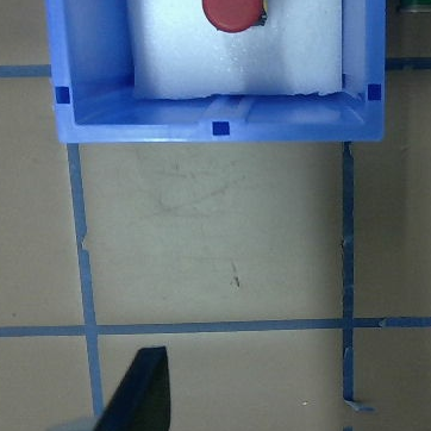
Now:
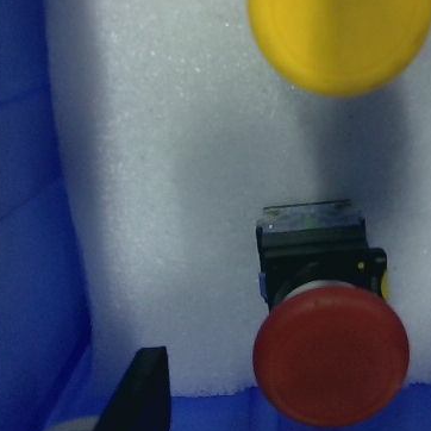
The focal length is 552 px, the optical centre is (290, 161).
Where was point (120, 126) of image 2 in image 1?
out of view
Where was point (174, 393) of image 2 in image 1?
[174, 96]
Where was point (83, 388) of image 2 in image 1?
[129, 92]
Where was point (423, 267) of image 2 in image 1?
[297, 27]
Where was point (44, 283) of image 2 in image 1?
[115, 21]
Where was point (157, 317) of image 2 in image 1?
[166, 52]
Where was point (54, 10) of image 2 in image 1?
out of view
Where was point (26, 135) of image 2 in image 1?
out of view
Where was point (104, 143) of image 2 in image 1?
out of view
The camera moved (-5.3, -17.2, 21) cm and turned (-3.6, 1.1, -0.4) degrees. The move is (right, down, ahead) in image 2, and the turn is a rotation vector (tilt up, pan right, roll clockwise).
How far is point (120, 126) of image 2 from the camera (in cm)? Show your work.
Match in image 1: out of view, so can't triangulate
Depth ≈ 19.1 cm
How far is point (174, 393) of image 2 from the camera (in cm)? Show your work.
Match in image 1: (174, 96)
Lens distortion: small
Corrected for the turn = (174, 96) rotated by (3.6, -1.1, 0.4) degrees = (162, 59)
Parallax in y = 59 - 393 = -334 px
Pixels from centre = 59 - 161 = -102 px
Depth = (focal length * move down - pixels from centre * move ahead) / parallax = (552 * (-17.2) - (-102) * 21) / (-334) = (-9494.4 - (-2142)) / (-334) = -7352.4 / (-334) = 22.0 cm
